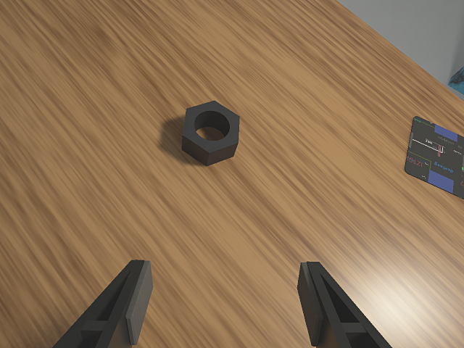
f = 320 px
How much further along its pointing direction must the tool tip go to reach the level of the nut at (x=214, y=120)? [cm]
12.9
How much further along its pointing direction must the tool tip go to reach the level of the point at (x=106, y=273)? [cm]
5.7
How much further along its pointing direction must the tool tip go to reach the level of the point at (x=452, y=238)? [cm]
9.7
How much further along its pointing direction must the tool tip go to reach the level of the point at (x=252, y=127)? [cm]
13.9
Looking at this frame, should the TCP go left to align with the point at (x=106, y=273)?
yes
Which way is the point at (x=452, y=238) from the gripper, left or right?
right
